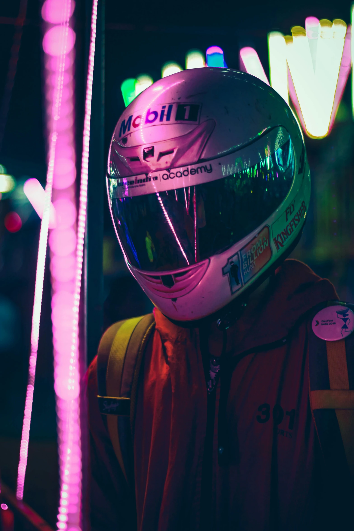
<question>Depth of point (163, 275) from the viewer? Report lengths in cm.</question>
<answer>That's 56.4 centimetres.</answer>
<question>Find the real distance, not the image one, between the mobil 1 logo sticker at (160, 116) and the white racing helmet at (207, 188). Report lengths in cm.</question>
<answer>The distance is about 9.9 centimetres.</answer>
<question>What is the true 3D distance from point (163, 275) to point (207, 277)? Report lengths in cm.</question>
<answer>Looks like 4.9 centimetres.</answer>
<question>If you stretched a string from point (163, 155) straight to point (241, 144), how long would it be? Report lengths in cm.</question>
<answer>It comes to 8.3 centimetres.</answer>
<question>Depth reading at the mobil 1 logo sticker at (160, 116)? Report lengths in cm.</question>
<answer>Approximately 56.5 centimetres.</answer>
